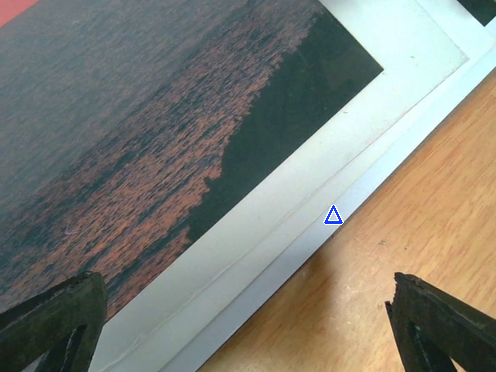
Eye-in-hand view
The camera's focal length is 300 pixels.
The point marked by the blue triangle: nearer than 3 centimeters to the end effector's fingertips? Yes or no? No
